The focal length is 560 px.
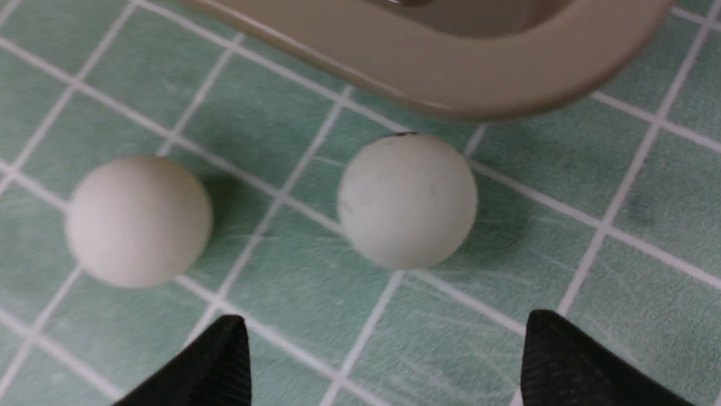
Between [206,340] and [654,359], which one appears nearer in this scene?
[206,340]

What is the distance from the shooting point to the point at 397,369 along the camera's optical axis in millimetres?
168

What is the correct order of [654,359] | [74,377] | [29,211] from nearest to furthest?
1. [654,359]
2. [74,377]
3. [29,211]

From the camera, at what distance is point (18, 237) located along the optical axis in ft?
0.651

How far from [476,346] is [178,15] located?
16.3cm

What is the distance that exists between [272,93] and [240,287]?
0.230 ft

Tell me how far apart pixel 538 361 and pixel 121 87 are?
0.582ft

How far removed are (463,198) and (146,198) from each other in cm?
8.9

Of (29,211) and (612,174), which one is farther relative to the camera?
(29,211)

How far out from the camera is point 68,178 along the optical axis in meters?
0.203

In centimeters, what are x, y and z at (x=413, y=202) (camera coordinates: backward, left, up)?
(-14.6, -1.4, 0.0)

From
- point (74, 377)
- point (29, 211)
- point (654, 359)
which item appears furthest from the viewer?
point (29, 211)

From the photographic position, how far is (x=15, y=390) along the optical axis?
182mm

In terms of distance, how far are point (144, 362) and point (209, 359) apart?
98mm

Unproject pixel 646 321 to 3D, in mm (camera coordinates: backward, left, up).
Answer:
(-163, -83, -34)

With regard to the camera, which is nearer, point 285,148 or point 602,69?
point 602,69

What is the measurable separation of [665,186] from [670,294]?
33 millimetres

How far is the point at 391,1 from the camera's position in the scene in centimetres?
20.3

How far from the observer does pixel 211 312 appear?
181 millimetres

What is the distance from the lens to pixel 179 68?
0.210 meters

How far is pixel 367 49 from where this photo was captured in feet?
0.330

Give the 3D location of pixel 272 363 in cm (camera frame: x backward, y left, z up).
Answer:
(-17.3, 2.7, -5.0)

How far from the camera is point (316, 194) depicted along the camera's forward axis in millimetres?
188
